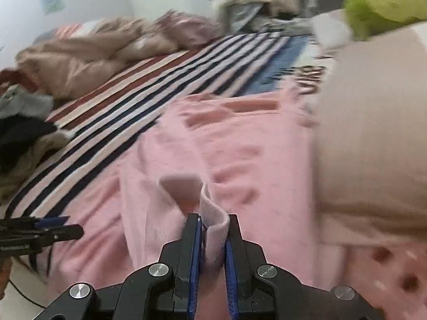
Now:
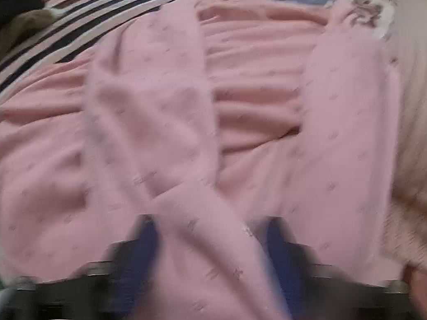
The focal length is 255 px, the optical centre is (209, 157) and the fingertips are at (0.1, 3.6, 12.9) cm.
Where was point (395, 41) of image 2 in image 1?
[322, 103]
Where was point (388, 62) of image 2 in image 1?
[305, 127]
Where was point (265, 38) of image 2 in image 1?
[236, 130]
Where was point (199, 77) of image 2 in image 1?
[199, 170]
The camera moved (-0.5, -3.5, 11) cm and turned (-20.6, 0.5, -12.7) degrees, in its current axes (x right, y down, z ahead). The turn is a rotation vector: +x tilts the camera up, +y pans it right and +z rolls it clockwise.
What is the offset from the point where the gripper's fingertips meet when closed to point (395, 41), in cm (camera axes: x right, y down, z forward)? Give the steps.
Same point in image 1: (322, 103)
Lens distortion: too large to triangulate
Estimated depth: about 19.4 cm
Right of the camera: about 19.7 cm
Down from the camera: about -12.3 cm
Offset = (right, down, depth) - fingertips = (19.7, -12.3, 19.4) - (0.1, 3.6, 12.9) = (19.6, -15.9, 6.5) cm
If I closed now, would that point be between the fingertips? no
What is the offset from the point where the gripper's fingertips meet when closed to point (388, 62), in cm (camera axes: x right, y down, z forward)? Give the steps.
Same point in image 1: (305, 127)
Lens distortion: too large to triangulate
Estimated depth: about 13.9 cm
Right of the camera: about 12.8 cm
Down from the camera: about -6.8 cm
Offset = (right, down, depth) - fingertips = (12.8, -6.8, 13.9) - (0.1, 3.6, 12.9) = (12.7, -10.4, 1.0) cm
If I closed now, would that point be between the fingertips? no
